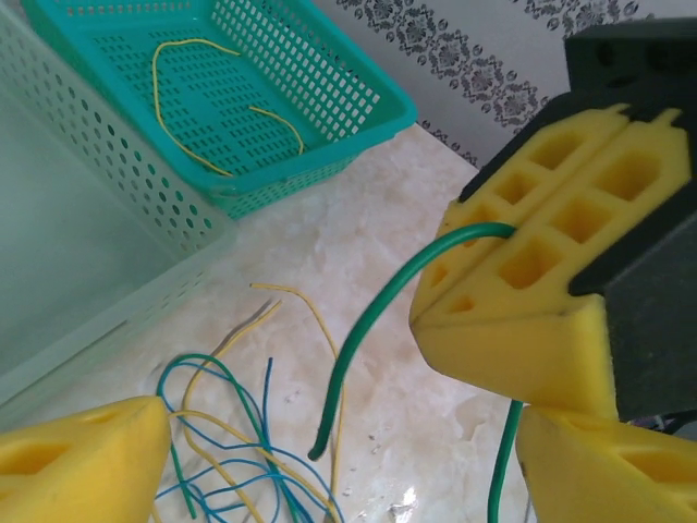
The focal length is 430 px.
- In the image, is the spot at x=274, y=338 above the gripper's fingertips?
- Yep.
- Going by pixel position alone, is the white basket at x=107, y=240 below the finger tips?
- Nope.
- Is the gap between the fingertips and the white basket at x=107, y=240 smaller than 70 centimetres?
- Yep.
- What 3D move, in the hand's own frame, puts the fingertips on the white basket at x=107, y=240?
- Left by 18.8 centimetres, down by 5.8 centimetres and forward by 24.0 centimetres.
